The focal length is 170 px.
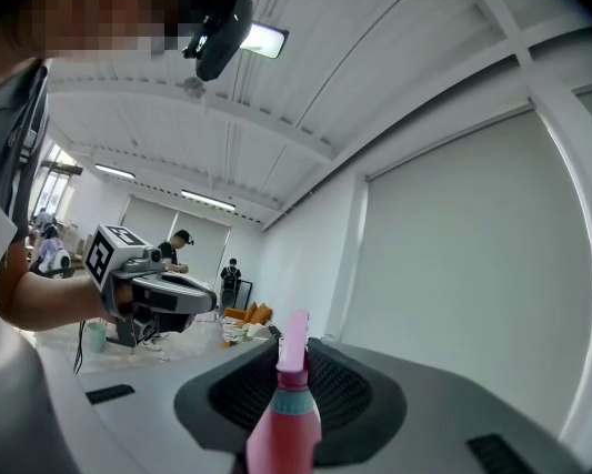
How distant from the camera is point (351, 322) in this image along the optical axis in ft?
3.981

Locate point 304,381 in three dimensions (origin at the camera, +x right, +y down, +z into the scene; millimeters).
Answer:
(5, 85, 78)

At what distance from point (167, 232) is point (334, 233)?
13.848 feet

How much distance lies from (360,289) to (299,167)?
1.712 m

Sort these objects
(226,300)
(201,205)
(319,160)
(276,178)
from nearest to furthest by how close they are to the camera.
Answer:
(319,160) < (276,178) < (226,300) < (201,205)

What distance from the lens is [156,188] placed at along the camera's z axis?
141.55 inches

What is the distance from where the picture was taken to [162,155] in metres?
2.310

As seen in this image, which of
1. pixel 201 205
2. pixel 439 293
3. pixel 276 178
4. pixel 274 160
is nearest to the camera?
pixel 439 293

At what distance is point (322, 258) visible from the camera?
1.623 metres

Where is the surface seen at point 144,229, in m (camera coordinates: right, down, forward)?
(-3.849, -0.283, 3.455)

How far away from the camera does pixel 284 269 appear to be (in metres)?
2.468

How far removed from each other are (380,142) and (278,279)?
88.62 inches

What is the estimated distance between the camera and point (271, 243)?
12.405ft

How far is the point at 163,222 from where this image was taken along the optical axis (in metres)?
3.679

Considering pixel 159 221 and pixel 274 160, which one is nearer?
pixel 274 160

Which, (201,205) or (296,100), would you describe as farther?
(201,205)

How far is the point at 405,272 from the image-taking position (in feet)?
3.146

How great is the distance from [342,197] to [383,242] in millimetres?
659

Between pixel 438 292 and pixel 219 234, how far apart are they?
14.719ft

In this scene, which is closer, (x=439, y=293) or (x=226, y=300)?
(x=439, y=293)

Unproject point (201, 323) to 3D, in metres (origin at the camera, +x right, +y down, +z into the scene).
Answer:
(-1.827, 1.634, 2.719)

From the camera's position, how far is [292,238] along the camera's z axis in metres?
2.601

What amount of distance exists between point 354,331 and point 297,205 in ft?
7.419
